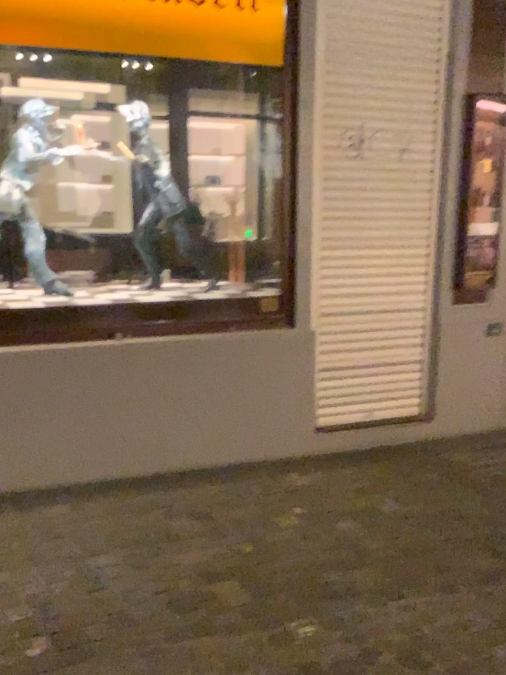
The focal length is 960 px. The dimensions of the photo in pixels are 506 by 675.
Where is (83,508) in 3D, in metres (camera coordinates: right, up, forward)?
(-0.72, -0.73, 4.08)

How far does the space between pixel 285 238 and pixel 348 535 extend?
162cm

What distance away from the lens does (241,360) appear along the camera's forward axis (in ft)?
15.4

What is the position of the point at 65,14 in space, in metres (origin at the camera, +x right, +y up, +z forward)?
(-0.78, 1.35, 4.19)

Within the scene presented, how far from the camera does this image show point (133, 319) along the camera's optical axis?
14.9ft

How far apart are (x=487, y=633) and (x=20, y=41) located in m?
2.99

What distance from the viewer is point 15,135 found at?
177 inches

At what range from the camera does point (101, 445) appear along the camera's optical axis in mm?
4422

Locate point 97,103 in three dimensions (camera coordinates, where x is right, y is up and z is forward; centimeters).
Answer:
(-73, 109, 462)

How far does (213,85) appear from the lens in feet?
15.6

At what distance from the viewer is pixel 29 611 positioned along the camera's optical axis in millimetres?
3128

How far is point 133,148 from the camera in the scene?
472 centimetres

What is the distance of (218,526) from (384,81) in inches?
96.9

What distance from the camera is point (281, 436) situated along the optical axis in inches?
191

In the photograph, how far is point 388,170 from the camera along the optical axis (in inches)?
199
